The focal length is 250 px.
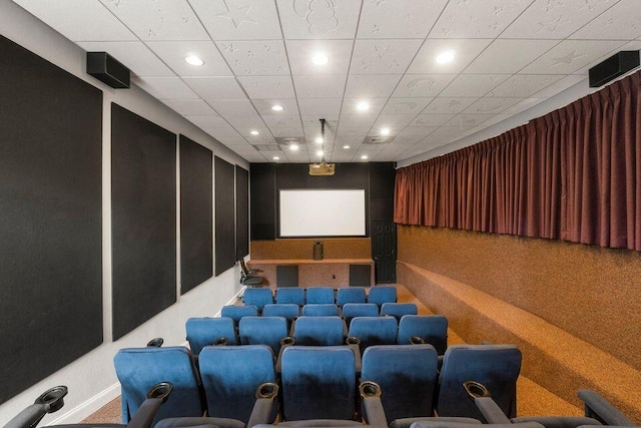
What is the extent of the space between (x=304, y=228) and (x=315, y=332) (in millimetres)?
5345

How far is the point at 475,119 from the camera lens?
157 inches

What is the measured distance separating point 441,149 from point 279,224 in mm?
4914

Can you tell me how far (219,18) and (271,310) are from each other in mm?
3165

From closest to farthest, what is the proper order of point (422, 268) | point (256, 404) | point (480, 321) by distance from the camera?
point (256, 404) < point (480, 321) < point (422, 268)

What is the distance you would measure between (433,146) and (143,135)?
557cm

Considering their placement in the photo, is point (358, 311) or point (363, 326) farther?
point (358, 311)

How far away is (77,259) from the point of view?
2230 millimetres

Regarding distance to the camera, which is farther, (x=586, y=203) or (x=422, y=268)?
(x=422, y=268)

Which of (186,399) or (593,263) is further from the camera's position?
(593,263)

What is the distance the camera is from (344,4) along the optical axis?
1739mm

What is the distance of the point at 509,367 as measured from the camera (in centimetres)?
182

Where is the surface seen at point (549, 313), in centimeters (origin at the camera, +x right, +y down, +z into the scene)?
(286, 124, 313)

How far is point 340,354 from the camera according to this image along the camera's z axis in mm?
1746

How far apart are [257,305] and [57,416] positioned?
2.51m

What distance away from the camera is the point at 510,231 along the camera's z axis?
3756mm

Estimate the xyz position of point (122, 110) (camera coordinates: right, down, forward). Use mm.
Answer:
(-2170, -1132, 2746)

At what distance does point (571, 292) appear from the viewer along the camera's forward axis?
2.86m

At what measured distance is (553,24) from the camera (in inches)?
75.7

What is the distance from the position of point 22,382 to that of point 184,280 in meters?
2.21

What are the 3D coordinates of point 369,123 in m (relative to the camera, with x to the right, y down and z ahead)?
(0.80, -1.49, 4.12)

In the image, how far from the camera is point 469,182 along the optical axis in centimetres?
479

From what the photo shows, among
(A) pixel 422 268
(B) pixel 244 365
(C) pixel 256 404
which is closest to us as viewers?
(C) pixel 256 404
